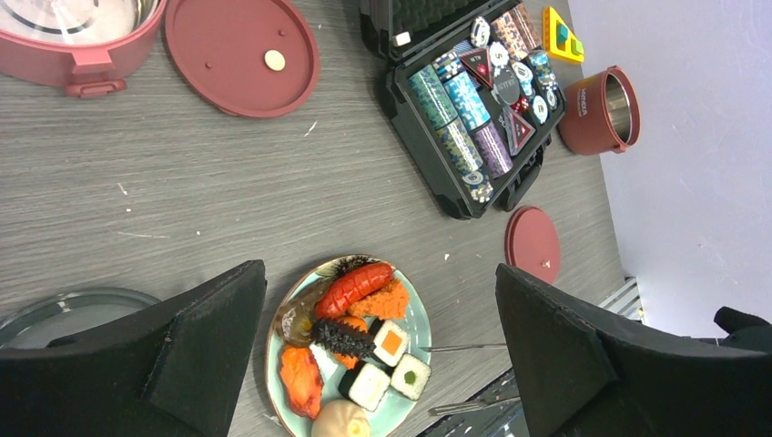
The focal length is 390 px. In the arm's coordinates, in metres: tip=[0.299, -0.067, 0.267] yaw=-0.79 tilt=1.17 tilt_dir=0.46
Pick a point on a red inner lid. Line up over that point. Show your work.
Red inner lid: at (223, 32)
Going straight down, the gripper lands at: (215, 284)
Offset right in the image ≈ -0.015 m (measured parallel to the ground, though from here the point appears right of the landing spot)
Offset up in the image ≈ 0.238 m
Image right, in the arm's axes = (cos(yaw), sin(yaw)) = (cos(-0.79), sin(-0.79)) = (0.704, -0.710)
Image up, in the arm's axes = (-sin(yaw), cos(yaw)) = (0.710, 0.704)
Move = offset right × image right + offset up × image up = -0.015 × (0.704, -0.710) + 0.238 × (0.710, 0.704) = (0.158, 0.178) m
Target = tip + move = (0.299, -0.067) + (0.158, 0.178) = (0.457, 0.111) m
Length of the move = √(0.158² + 0.178²) = 0.238 m
Lined up to begin with (within 0.02 m)? 0.238 ≥ 0.02, so no
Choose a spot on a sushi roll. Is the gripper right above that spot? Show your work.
Sushi roll: at (411, 373)
Going straight down, the gripper lands at: (215, 284)
Offset right in the image ≈ 0.203 m
Offset up in the image ≈ -0.095 m
Image right, in the arm's axes = (cos(yaw), sin(yaw)) = (cos(-0.79), sin(-0.79)) = (0.704, -0.710)
Image up, in the arm's axes = (-sin(yaw), cos(yaw)) = (0.710, 0.704)
Move = offset right × image right + offset up × image up = 0.203 × (0.704, -0.710) + (-0.095) × (0.710, 0.704) = (0.075, -0.211) m
Target = tip + move = (0.299, -0.067) + (0.075, -0.211) = (0.374, -0.278) m
Length of the move = √(0.075² + (-0.211)²) = 0.224 m
Lined up (within 0.02 m)? 0.224 ≥ 0.02, so no
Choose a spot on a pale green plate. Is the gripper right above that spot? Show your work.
Pale green plate: at (395, 407)
Going straight down, the gripper lands at: (215, 284)
Offset right in the image ≈ 0.194 m
Offset up in the image ≈ -0.131 m
Image right, in the arm's axes = (cos(yaw), sin(yaw)) = (cos(-0.79), sin(-0.79)) = (0.704, -0.710)
Image up, in the arm's axes = (-sin(yaw), cos(yaw)) = (0.710, 0.704)
Move = offset right × image right + offset up × image up = 0.194 × (0.704, -0.710) + (-0.131) × (0.710, 0.704) = (0.044, -0.230) m
Target = tip + move = (0.299, -0.067) + (0.044, -0.230) = (0.343, -0.297) m
Length of the move = √(0.044² + (-0.230)²) = 0.234 m
Lined up (within 0.02 m)? 0.234 ≥ 0.02, so no
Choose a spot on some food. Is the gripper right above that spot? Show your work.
Food: at (341, 421)
Going straight down, the gripper lands at: (215, 284)
Offset right in the image ≈ 0.112 m
Offset up in the image ≈ -0.125 m
Image right, in the arm's axes = (cos(yaw), sin(yaw)) = (cos(-0.79), sin(-0.79)) = (0.704, -0.710)
Image up, in the arm's axes = (-sin(yaw), cos(yaw)) = (0.710, 0.704)
Move = offset right × image right + offset up × image up = 0.112 × (0.704, -0.710) + (-0.125) × (0.710, 0.704) = (-0.010, -0.168) m
Target = tip + move = (0.299, -0.067) + (-0.010, -0.168) = (0.289, -0.235) m
Length of the move = √((-0.010)² + (-0.168)²) = 0.168 m
Lined up (within 0.02 m)? 0.168 ≥ 0.02, so no
